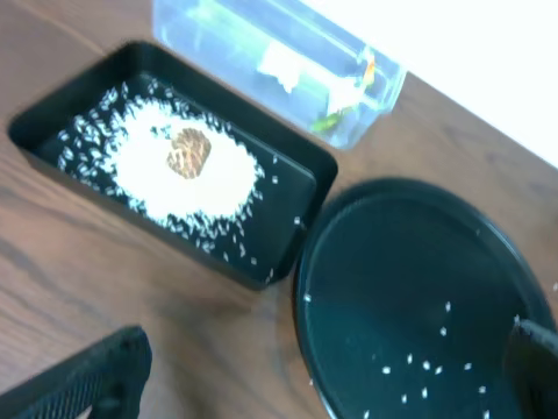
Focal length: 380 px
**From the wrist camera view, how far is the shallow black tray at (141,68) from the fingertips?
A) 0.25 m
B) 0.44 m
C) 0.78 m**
B) 0.44 m

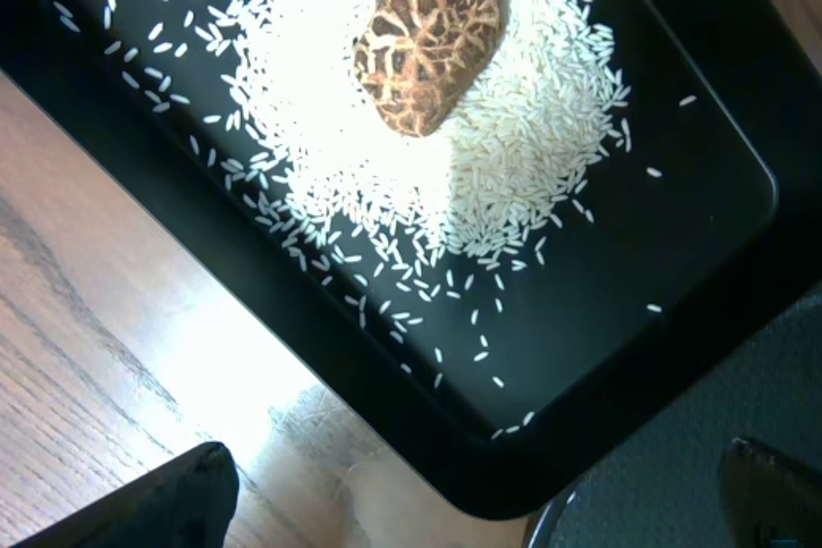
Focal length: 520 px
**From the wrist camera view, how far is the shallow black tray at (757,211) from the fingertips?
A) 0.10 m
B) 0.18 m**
B) 0.18 m

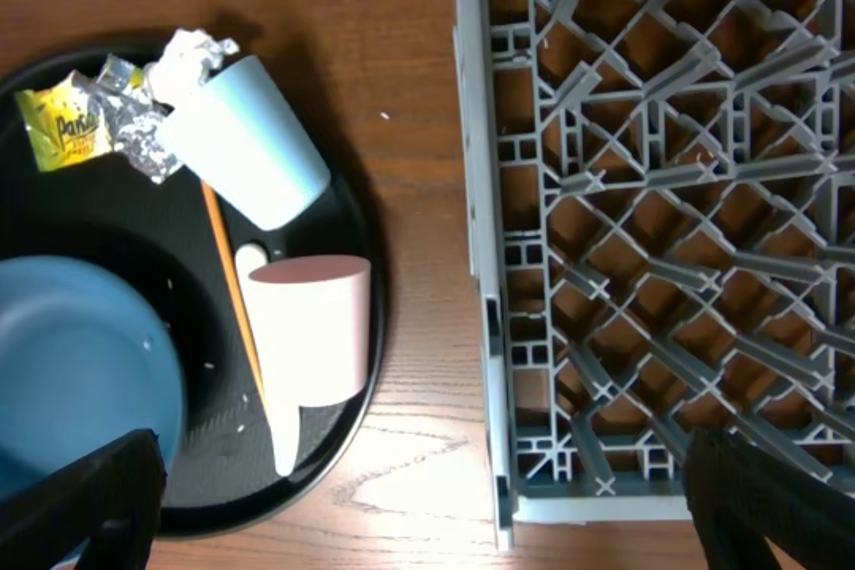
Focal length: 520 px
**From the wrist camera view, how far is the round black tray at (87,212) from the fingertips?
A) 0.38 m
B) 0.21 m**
A) 0.38 m

